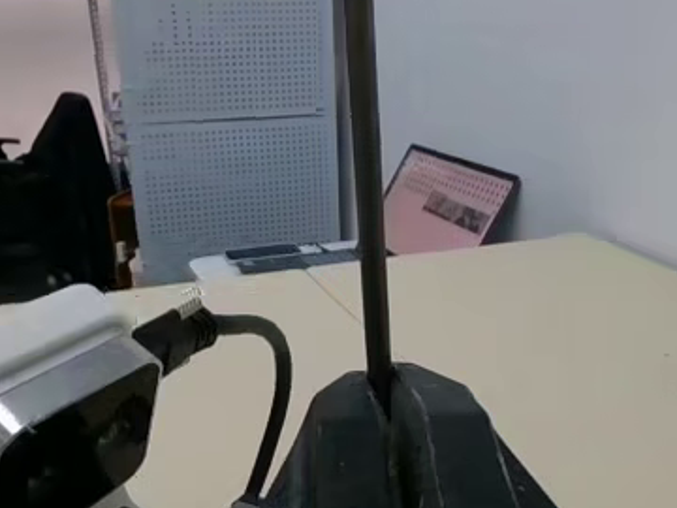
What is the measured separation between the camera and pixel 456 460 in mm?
70

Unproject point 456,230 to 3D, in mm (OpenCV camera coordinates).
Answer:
(169, -32, 1089)

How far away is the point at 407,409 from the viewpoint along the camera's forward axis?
0.274 feet

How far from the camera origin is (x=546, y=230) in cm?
99.1

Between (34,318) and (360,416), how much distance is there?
0.297 ft

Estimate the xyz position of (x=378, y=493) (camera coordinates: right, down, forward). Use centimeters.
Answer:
(0.4, 2.2, 6.8)

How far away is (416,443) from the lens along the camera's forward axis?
76 millimetres

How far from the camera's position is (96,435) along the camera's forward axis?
141 millimetres

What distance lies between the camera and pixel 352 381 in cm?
8.8

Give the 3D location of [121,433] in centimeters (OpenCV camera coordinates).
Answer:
(-4.4, 3.7, 14.8)

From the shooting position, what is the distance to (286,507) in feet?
0.225

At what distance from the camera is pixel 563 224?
95.9 cm

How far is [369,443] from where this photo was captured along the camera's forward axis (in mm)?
74
